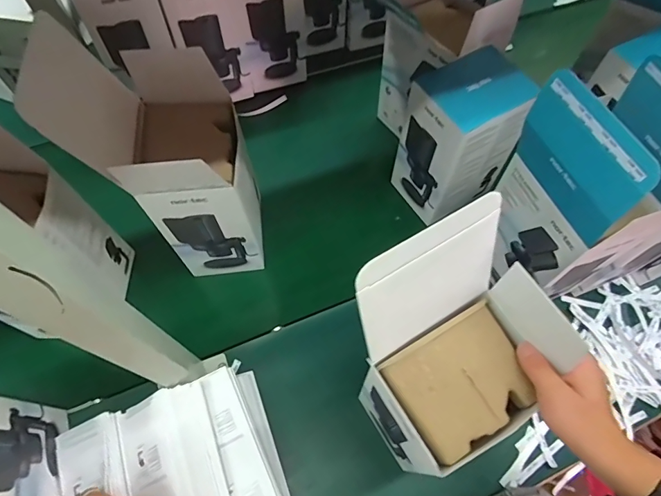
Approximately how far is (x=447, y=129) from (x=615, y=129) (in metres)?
0.235

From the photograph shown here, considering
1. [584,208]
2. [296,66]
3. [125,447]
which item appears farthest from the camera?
[296,66]

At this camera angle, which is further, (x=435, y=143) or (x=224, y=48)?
(x=224, y=48)

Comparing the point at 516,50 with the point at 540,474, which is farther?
the point at 516,50

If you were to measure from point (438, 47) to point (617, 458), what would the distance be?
553 mm

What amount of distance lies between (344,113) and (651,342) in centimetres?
86.0

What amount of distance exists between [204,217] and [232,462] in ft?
1.011

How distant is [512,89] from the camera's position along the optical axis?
580 millimetres

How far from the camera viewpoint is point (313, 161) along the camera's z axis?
4.066ft

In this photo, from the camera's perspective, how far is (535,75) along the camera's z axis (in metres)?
0.918

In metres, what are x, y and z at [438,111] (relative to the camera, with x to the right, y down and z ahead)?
(0.148, -0.185, 0.563)

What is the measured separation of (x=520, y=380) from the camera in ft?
1.294

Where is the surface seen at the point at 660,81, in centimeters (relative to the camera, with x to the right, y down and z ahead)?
(32.9, -16.6, 40.1)

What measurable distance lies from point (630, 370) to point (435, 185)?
0.411m

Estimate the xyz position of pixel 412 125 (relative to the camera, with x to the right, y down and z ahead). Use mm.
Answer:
(126, -186, 631)

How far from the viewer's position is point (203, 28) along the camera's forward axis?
715mm

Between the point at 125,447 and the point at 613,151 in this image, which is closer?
the point at 613,151

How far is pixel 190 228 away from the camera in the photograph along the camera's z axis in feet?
1.858

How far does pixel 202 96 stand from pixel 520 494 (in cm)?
65.5

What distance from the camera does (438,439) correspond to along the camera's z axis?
374mm

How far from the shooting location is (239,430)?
52.6cm

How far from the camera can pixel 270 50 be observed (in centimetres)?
80.2

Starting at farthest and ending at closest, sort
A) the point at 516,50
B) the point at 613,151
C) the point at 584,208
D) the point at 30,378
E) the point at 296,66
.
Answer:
the point at 516,50, the point at 296,66, the point at 30,378, the point at 584,208, the point at 613,151
